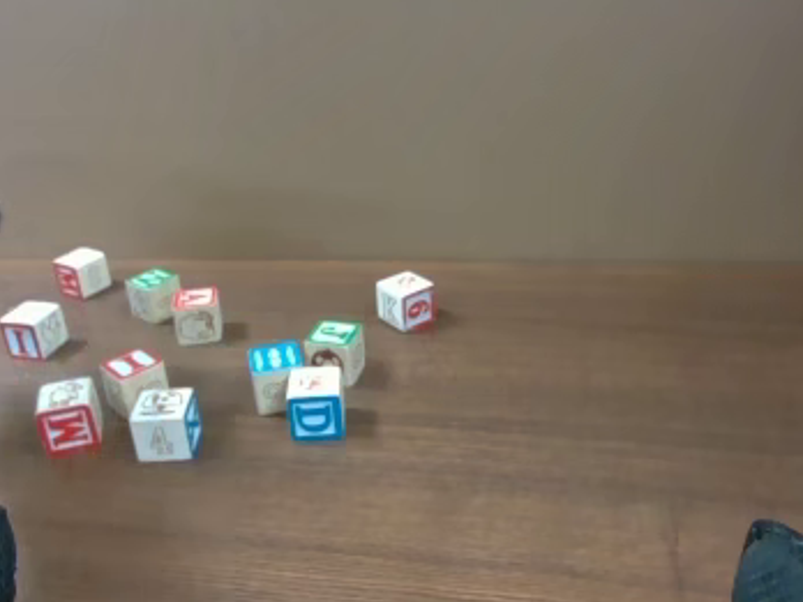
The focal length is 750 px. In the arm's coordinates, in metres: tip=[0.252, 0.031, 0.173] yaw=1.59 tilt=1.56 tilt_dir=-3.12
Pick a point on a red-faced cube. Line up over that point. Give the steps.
Red-faced cube: pixel (68, 411)
Spot straight below the gripper: below the image
Gap right in the image ≈ -0.181 m
Gap up in the image ≈ 0.269 m
Image right, in the arm's axes = (cos(yaw), sin(yaw)) = (cos(1.59), sin(1.59)) = (-0.019, 1.000)
Image up, in the arm's axes = (-sin(yaw), cos(yaw)) = (-1.000, -0.019)
Move = gap right × image right + gap up × image up = -0.181 × (-0.019, 1.000) + 0.269 × (-1.000, -0.019) = (-0.266, -0.186) m
Target = tip + move = (0.252, 0.031) + (-0.266, -0.186) = (-0.014, -0.155) m
Distance to move = √((-0.266)² + (-0.186)²) = 0.325 m
Lined up to begin with (within 0.02 m)? 0.325 ≥ 0.02, so no
